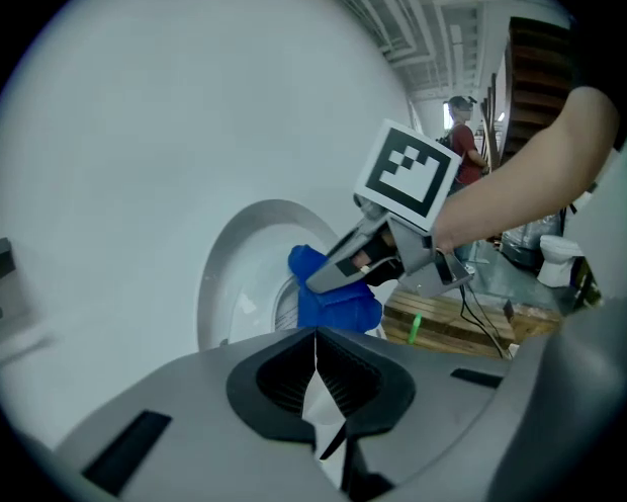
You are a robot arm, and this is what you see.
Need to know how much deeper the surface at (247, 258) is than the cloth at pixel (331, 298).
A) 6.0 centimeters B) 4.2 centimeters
A)

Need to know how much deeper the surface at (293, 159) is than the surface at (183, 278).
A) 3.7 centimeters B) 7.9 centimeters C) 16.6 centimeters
C)

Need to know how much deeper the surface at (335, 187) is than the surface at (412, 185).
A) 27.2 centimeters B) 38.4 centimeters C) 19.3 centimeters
B)

